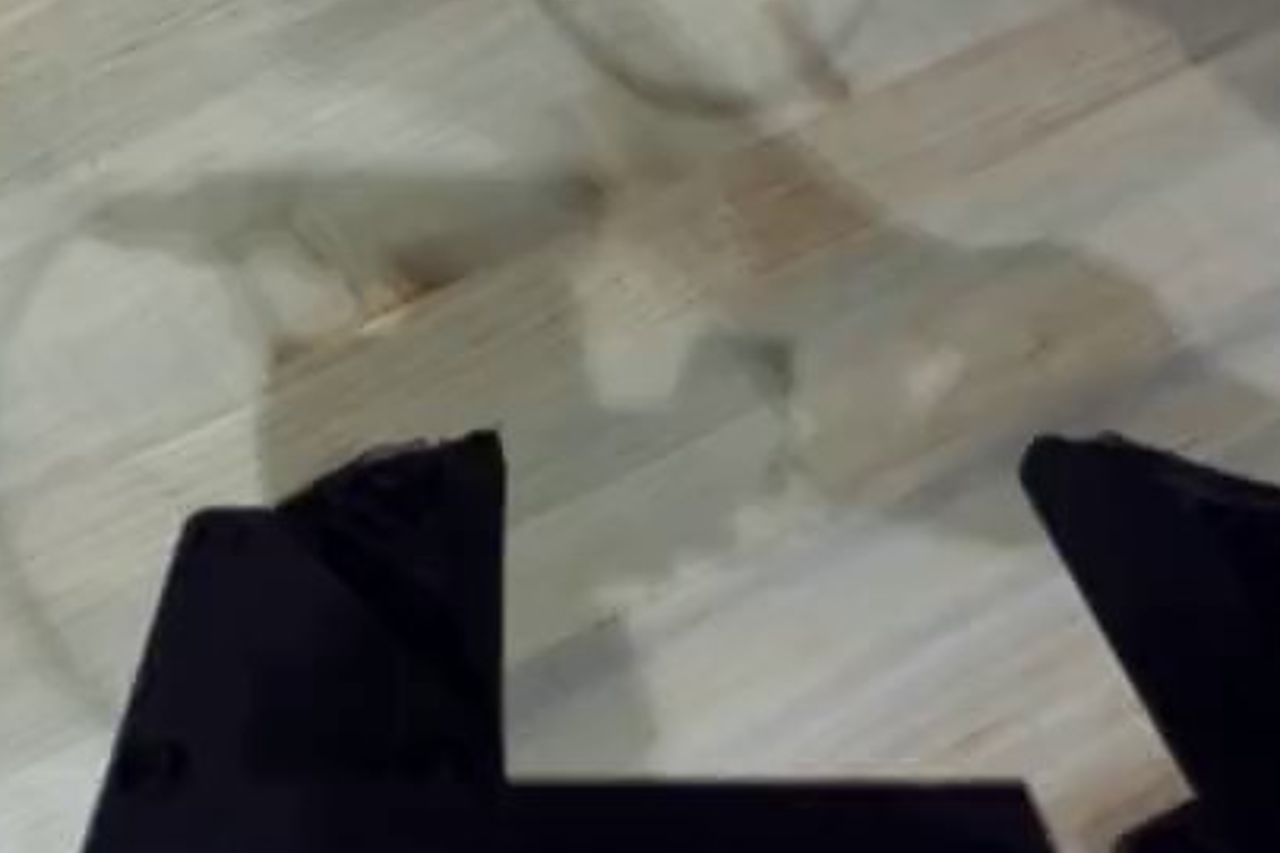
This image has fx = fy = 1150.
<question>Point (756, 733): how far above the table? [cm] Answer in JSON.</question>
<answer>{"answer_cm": 0.0}</answer>
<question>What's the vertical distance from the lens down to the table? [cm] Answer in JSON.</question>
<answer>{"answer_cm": 41.7}</answer>
